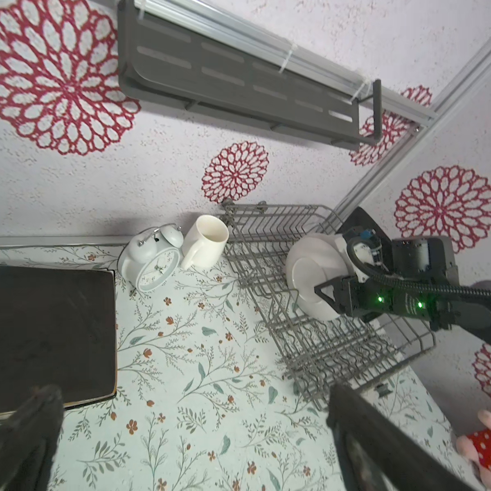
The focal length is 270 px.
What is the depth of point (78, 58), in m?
0.353
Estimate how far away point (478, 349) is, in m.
0.634
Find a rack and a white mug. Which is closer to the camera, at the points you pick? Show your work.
Rack: at (344, 350), depth ~ 63.6 cm
White mug: at (205, 239), depth ~ 55.9 cm
Compare the depths: 55.9 < 63.6
Answer: white mug
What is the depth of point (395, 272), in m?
0.446
